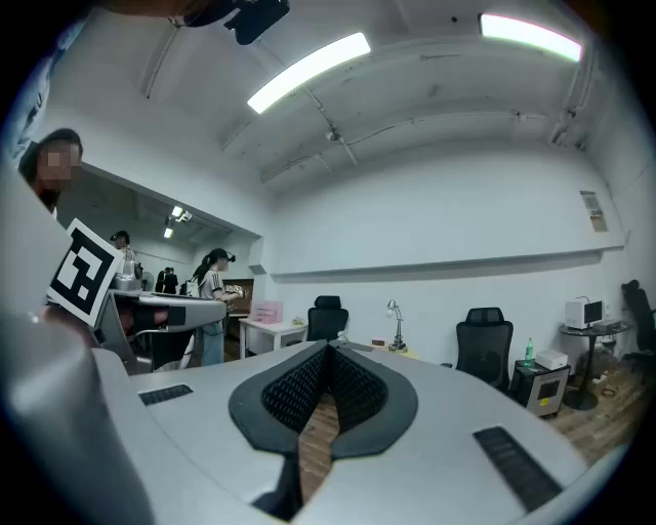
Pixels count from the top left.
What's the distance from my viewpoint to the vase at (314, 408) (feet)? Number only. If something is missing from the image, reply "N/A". N/A
